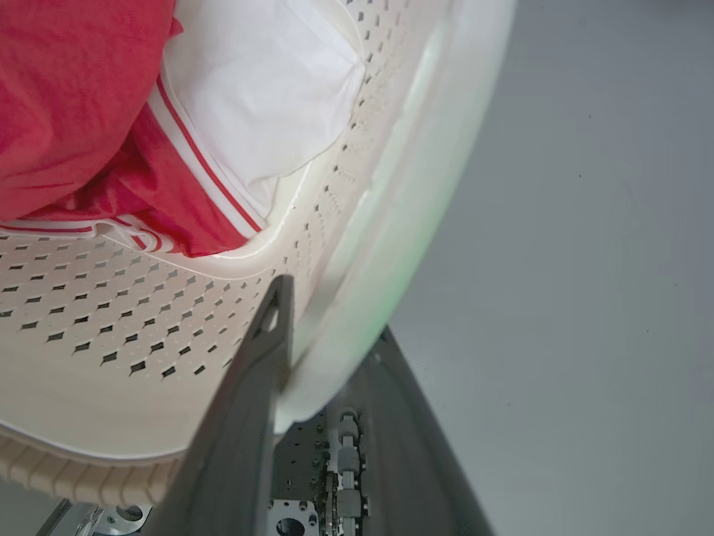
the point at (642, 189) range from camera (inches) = 17.2
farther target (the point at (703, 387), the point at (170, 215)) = point at (703, 387)
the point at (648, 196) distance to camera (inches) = 17.3
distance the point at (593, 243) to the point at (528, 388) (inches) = 7.5
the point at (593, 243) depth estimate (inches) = 17.7
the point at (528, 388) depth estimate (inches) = 19.1
